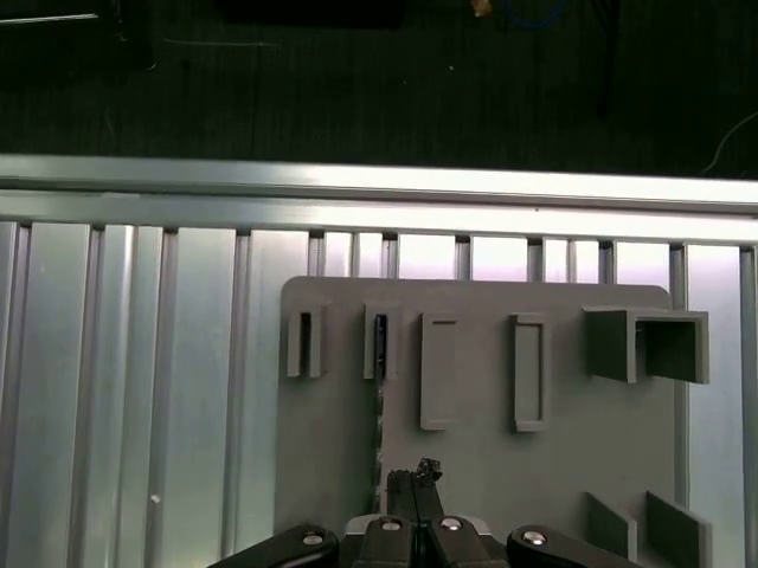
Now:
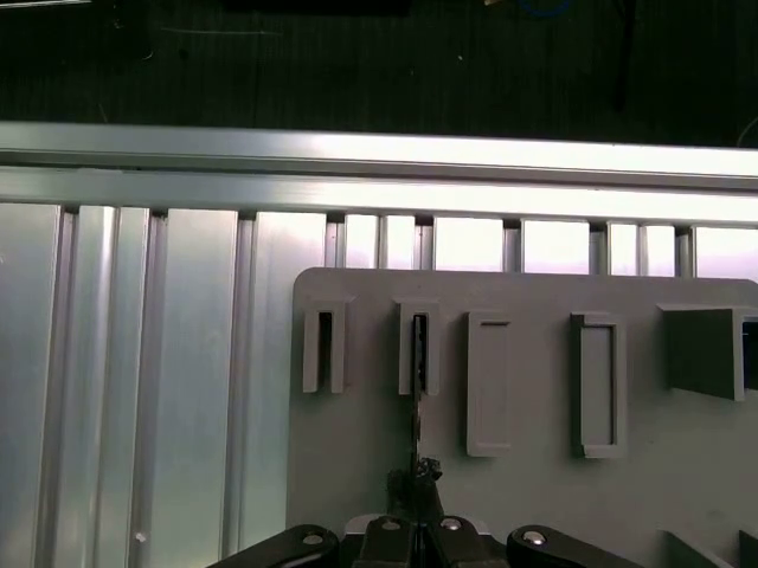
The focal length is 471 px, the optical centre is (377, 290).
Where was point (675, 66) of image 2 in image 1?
[658, 76]
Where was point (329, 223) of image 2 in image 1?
[312, 238]
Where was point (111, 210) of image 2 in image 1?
[131, 228]
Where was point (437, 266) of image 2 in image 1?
[400, 275]
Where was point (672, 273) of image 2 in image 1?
[596, 280]
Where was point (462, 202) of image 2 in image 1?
[421, 222]
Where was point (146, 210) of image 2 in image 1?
[160, 228]
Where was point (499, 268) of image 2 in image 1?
[451, 275]
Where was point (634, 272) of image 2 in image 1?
[564, 279]
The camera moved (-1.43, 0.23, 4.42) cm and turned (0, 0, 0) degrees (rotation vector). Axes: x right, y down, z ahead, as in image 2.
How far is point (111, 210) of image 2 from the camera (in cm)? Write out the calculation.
Match in image 1: (131, 228)
Lens distortion: small
With the camera's turn undone = (131, 228) rotated by (0, 0, 0) degrees = (131, 228)
Disparity in x = 131 - 111 = 20 px
Pixels from centre = 131 - 377 = -246 px
Depth = (focal length · move right - pixels from centre · move ahead) / disparity = (471 · (-1.43) - (-246) · 4.42) / 20 = (-673.53 - (-1087.32)) / 20 = 413.79 / 20 = 20.7 cm
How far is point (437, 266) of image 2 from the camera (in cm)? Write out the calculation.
Match in image 1: (400, 275)
Lens distortion: small
With the camera's turn undone = (400, 275) rotated by (0, 0, 0) degrees = (400, 275)
Disparity in x = 400 - 437 = -37 px
Pixels from centre = 400 - 377 = 23 px
Depth = (focal length · move right - pixels from centre · move ahead) / disparity = (471 · (-1.43) - 23 · 4.42) / (-37) = (-673.53 - 101.66) / (-37) = -775.19 / (-37) = 21.0 cm
